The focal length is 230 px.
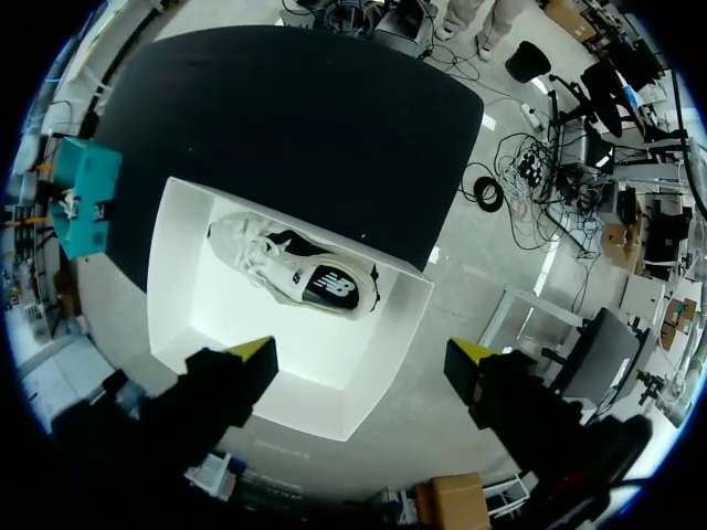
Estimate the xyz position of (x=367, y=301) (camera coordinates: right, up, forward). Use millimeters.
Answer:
(12, -58, 316)

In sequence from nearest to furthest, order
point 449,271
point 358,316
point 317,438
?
point 358,316 < point 449,271 < point 317,438

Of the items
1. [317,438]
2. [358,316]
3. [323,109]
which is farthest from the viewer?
[317,438]

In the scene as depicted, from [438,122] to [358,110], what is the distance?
14.6 centimetres

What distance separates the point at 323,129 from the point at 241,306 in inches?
13.85

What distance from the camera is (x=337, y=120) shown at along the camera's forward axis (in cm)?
35.2

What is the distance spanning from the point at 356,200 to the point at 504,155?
4.107 ft

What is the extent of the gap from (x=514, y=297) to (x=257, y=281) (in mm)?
1406

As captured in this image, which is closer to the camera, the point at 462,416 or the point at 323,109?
the point at 323,109

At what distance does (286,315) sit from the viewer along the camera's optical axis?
398mm

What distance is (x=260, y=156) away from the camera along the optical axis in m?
0.36

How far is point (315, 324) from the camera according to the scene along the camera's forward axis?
0.40 meters

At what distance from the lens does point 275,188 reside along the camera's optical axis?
36.8cm

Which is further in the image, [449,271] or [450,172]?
[449,271]

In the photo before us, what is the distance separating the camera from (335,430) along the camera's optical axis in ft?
1.05

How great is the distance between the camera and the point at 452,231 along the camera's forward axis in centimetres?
117.6

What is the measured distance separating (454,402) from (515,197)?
148.9cm

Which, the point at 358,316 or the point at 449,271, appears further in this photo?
the point at 449,271

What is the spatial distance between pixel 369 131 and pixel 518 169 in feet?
4.15

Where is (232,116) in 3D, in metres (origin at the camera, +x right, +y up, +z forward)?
(-0.244, 0.278, 0.339)

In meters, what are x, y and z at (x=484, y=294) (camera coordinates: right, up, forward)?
(0.758, -0.207, 1.248)

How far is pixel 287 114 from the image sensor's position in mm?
345

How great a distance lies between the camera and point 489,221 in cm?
117.1
